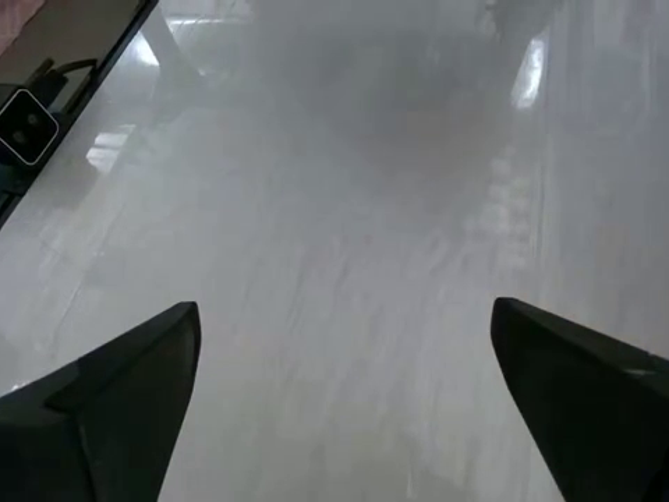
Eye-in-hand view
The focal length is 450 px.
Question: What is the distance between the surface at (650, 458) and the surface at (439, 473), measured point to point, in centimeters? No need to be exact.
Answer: 18

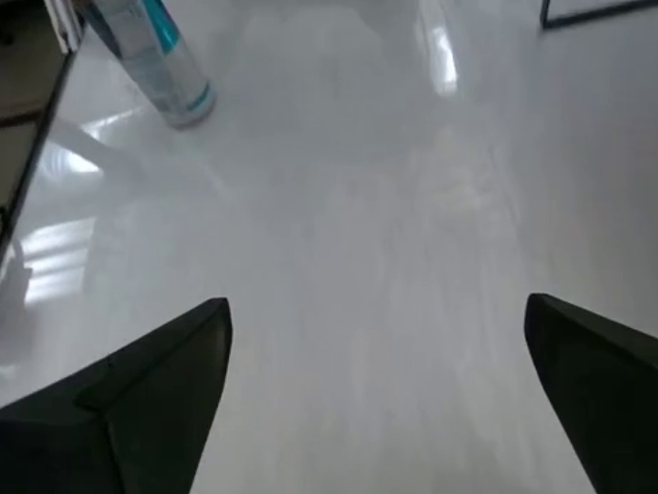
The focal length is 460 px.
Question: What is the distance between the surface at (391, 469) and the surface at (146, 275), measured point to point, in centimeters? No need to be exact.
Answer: 22

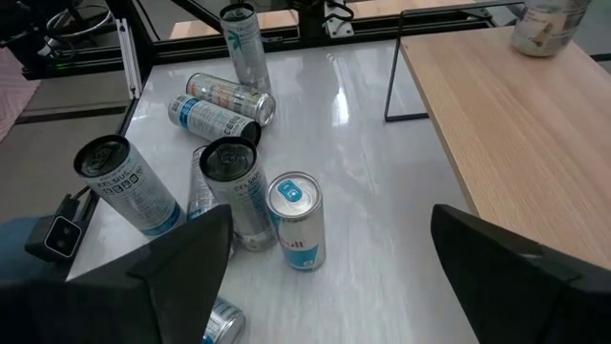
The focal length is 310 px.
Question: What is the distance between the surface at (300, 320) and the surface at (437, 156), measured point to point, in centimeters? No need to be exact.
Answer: 30

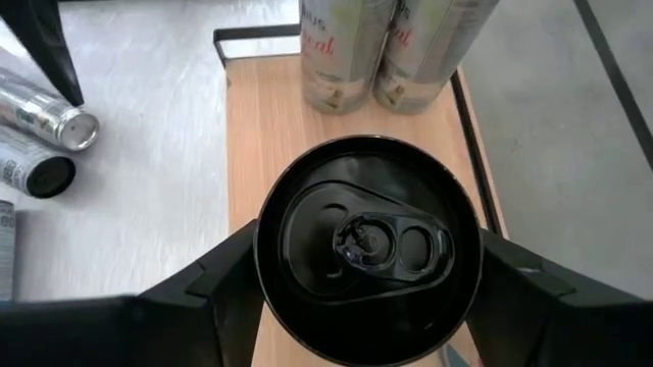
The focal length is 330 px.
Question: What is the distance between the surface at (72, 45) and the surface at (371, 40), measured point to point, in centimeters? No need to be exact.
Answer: 49

